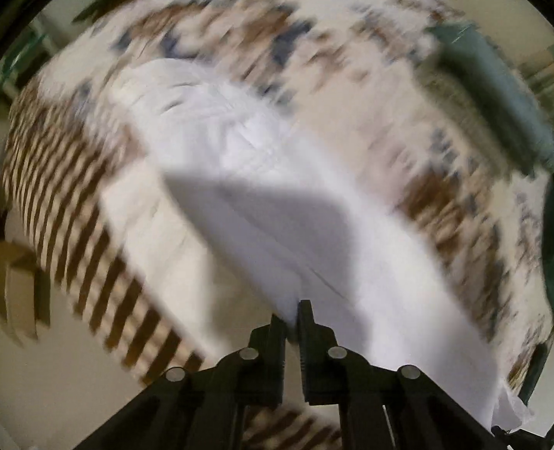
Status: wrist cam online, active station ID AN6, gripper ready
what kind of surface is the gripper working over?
A floral-patterned cloth cover with a brown and white striped part, probably on a bed.

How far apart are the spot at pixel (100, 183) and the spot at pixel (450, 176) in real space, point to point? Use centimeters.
47.8

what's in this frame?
A black gripper is over a pale, crumpled garment on a patterned cover, with some folded fabric near the top right and a bit of floor at the left.

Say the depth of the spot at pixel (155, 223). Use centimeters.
20.4

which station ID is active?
Station AN6

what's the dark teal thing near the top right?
It looks like a folded piece of fabric.

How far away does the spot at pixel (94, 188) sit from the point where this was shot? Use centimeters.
20.1

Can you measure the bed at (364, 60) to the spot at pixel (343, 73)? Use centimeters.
6.9

